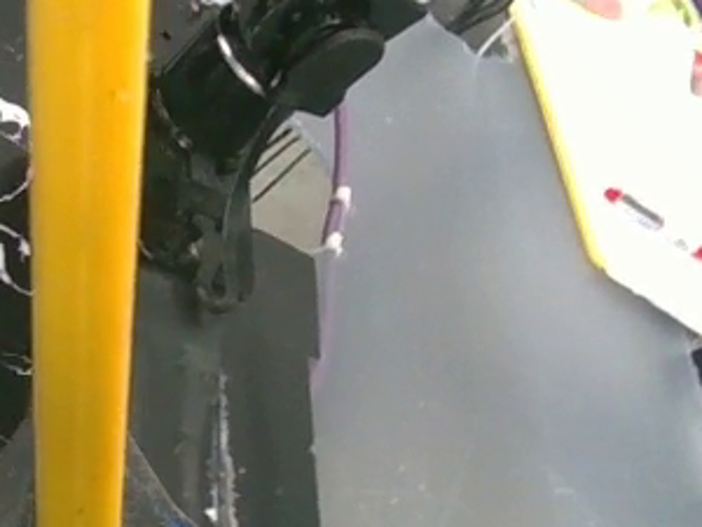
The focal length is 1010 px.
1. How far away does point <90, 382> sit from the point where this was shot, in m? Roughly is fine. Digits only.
0.07
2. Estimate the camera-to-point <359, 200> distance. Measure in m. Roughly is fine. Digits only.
0.62
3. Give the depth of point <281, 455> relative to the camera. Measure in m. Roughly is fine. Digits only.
0.47
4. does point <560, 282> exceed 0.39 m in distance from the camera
Yes.
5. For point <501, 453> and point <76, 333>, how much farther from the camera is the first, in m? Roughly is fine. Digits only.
0.53
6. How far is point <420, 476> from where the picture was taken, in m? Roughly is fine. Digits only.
0.53
